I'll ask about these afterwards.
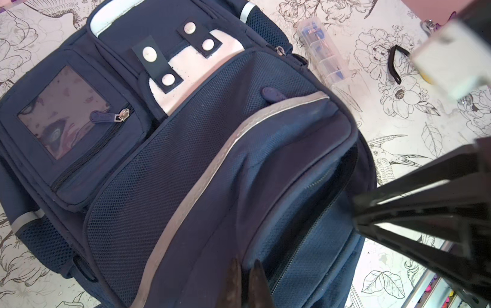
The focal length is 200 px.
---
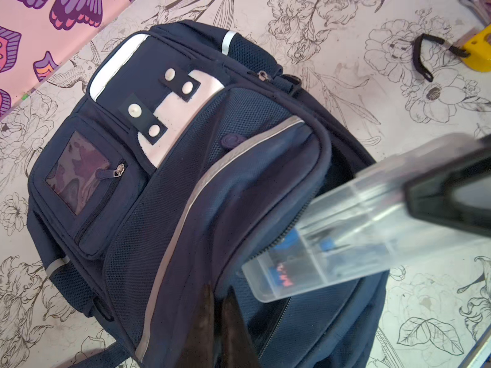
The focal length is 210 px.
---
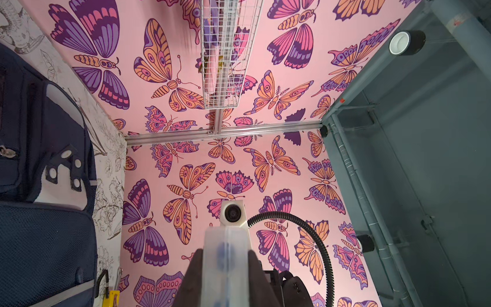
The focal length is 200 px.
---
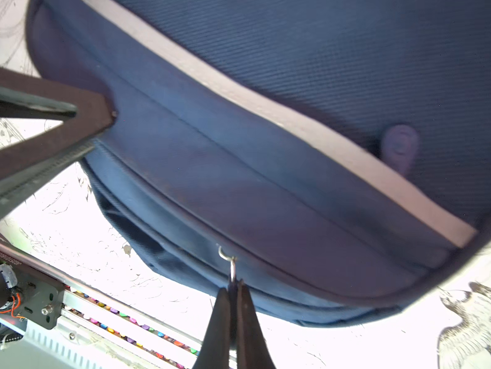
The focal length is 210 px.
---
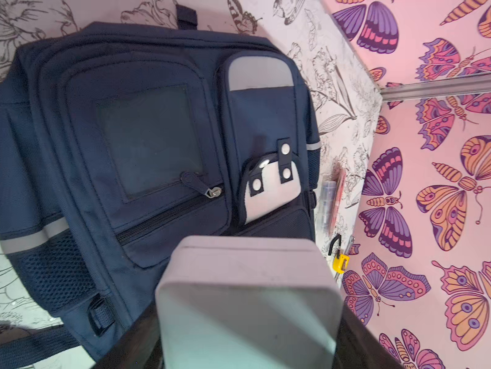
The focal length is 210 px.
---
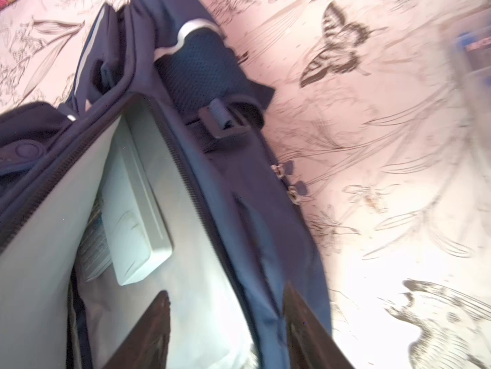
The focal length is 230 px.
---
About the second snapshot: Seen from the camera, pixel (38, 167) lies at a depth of 24.7 cm.
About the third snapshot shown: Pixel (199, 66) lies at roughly 58.5 cm from the camera.
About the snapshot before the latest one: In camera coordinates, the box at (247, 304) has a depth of 6.6 cm.
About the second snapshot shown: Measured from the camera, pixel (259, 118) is 16.5 cm away.
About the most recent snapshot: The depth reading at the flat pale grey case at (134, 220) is 20.1 cm.
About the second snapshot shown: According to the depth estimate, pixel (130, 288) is 18.1 cm from the camera.
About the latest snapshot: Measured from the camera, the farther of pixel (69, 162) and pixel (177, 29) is pixel (177, 29).
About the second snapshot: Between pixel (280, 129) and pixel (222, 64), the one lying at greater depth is pixel (222, 64).
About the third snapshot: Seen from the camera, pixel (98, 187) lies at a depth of 53.0 cm.
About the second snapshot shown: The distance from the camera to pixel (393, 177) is 10.6 cm.
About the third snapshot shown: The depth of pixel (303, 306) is 26.4 cm.
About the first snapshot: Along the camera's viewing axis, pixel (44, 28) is 31.7 cm out.
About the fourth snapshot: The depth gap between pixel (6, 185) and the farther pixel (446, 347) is 15.6 cm.
